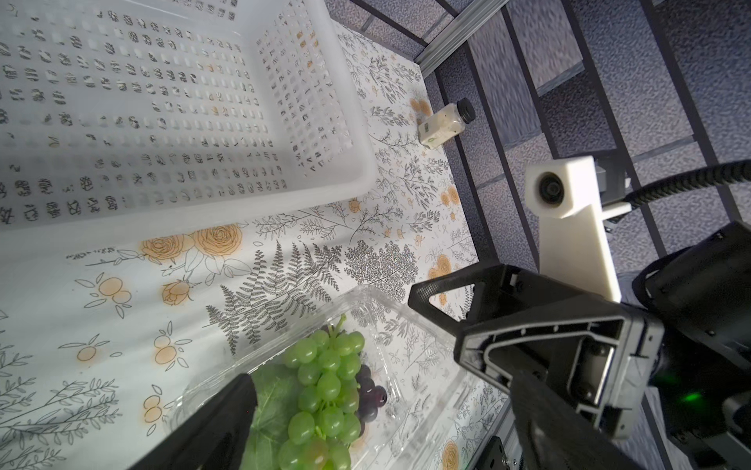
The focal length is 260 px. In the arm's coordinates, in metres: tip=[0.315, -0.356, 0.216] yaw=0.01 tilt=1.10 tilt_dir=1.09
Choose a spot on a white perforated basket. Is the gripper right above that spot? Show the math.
White perforated basket: at (181, 114)
Where the gripper would land: (226, 372)
Error right in the image ≈ -0.088 m
Error up in the image ≈ 0.205 m
Image right, in the arm's axes = (cos(yaw), sin(yaw)) = (cos(0.01), sin(0.01)) = (1.000, 0.010)
Image up, in the arm's axes = (-sin(yaw), cos(yaw)) = (-0.010, 1.000)
Move = error right · image right + error up · image up = -0.088 · (1.000, 0.010) + 0.205 · (-0.010, 1.000) = (-0.090, 0.204) m
Goal = tip + move = (0.315, -0.356) + (-0.090, 0.204) = (0.225, -0.152) m
Length of the move = √((-0.090)² + 0.204²) = 0.223 m
Lined up (within 0.02 m)? 0.223 ≥ 0.02, so no
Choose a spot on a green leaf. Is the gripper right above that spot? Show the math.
Green leaf: at (275, 379)
Where the gripper would land: (226, 372)
Error right in the image ≈ 0.027 m
Error up in the image ≈ -0.004 m
Image right, in the arm's axes = (cos(yaw), sin(yaw)) = (cos(0.01), sin(0.01)) = (1.000, 0.010)
Image up, in the arm's axes = (-sin(yaw), cos(yaw)) = (-0.010, 1.000)
Move = error right · image right + error up · image up = 0.027 · (1.000, 0.010) + (-0.004) · (-0.010, 1.000) = (0.027, -0.004) m
Goal = tip + move = (0.315, -0.356) + (0.027, -0.004) = (0.342, -0.360) m
Length of the move = √(0.027² + (-0.004)²) = 0.027 m
Lined up (within 0.02 m)? 0.027 ≥ 0.02, so no
